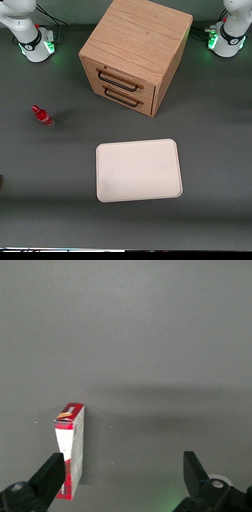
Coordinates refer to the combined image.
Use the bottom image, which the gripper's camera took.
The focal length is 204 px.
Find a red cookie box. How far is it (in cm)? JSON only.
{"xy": [70, 450], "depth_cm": 44.9}
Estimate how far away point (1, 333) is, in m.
0.48
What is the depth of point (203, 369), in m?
0.49
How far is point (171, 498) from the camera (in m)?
0.60
